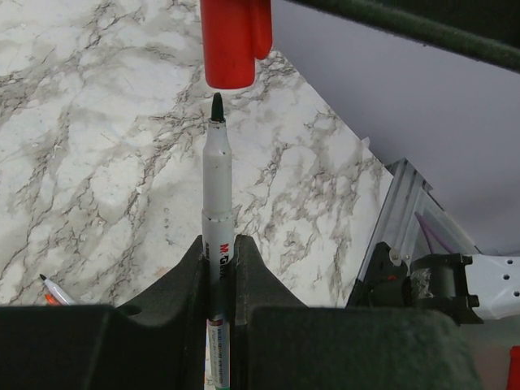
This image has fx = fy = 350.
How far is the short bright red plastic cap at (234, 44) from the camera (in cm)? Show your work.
Actual size: about 1.4 cm
Opposite edges: (203, 44), (272, 44)
Size in the image = 272 - 203 = 69 px
Depth = focal length * actual size / size in the image = 350 * 1.4 / 69 = 7.1 cm
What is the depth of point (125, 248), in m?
0.357
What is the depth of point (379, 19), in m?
0.068
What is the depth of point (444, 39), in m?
0.070
